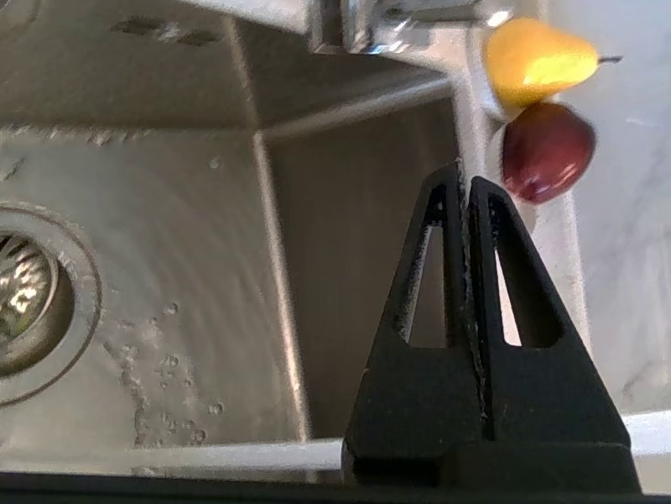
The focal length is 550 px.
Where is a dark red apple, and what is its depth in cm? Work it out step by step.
Location: (547, 149)
Opposite edges: (507, 124), (578, 180)
Size in the image = √((578 - 507)² + (180 - 124)²) = 90 px
True size ≈ 8.0 cm
Depth = focal length × true size / size in the image = 550 × 8.0 / 90 = 48.9 cm
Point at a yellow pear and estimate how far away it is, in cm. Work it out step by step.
Location: (536, 59)
Opposite edges: (488, 79), (577, 36)
Size in the image = √((577 - 488)² + (79 - 36)²) = 99 px
True size ≈ 8.7 cm
Depth = focal length × true size / size in the image = 550 × 8.7 / 99 = 48.3 cm
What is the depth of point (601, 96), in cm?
54.1
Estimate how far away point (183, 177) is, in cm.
47.3
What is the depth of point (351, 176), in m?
0.525
